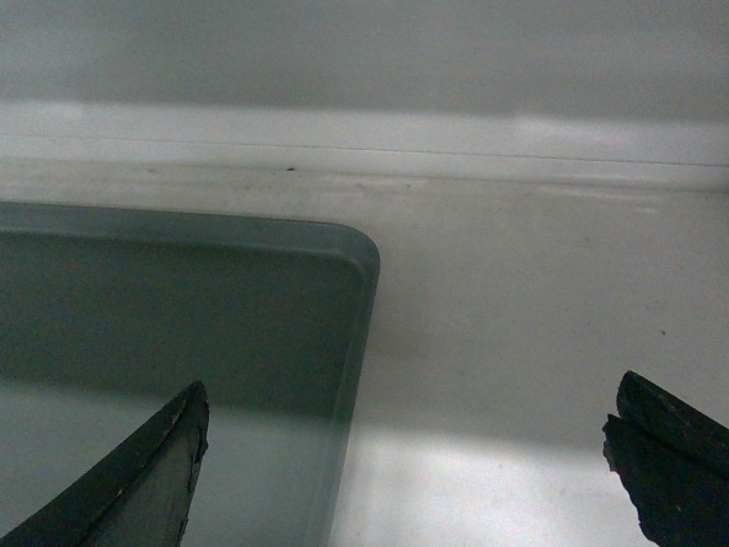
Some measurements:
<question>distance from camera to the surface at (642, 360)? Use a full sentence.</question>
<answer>From the lens, the surface at (642, 360) is about 8.9 inches away.</answer>
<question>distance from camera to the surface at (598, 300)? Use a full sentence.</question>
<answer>From the lens, the surface at (598, 300) is about 10.1 inches away.</answer>
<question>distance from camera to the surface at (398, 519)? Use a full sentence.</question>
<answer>From the lens, the surface at (398, 519) is about 6.9 inches away.</answer>
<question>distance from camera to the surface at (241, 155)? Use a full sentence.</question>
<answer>From the lens, the surface at (241, 155) is about 14.4 inches away.</answer>
